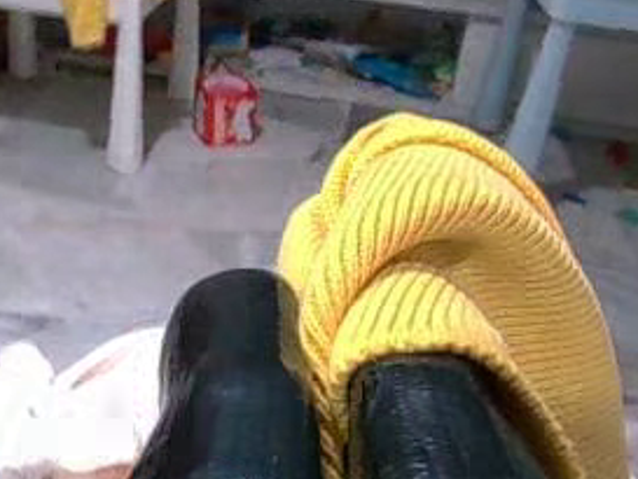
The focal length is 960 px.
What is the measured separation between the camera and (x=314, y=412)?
0.231ft

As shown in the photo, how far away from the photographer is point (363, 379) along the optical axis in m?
0.073

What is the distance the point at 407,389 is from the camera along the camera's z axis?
6.9 centimetres

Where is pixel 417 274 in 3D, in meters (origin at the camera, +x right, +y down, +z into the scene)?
(0.009, 0.003, 0.085)

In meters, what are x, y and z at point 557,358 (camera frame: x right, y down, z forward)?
(0.027, 0.014, 0.109)

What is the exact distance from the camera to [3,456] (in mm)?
317

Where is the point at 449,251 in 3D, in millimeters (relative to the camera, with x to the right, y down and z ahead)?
(13, 1, 93)

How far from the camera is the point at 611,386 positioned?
0.397ft

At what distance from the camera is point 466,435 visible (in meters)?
0.065

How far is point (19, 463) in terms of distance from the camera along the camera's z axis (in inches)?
12.37

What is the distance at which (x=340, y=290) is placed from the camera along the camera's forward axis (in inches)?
3.23

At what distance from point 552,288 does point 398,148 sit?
2.3 centimetres

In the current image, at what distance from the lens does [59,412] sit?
333 mm
